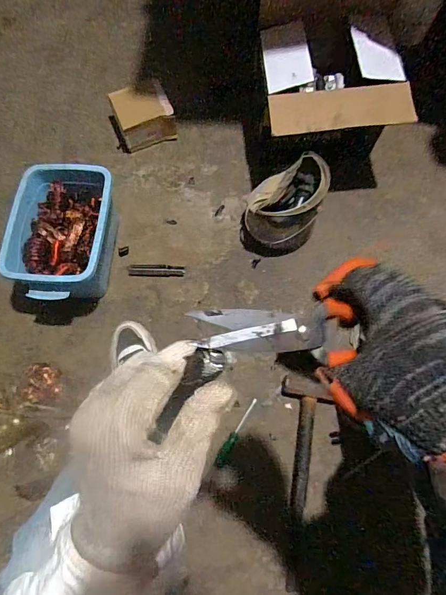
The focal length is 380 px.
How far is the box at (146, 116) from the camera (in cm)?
95.1
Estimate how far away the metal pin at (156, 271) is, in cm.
86.6
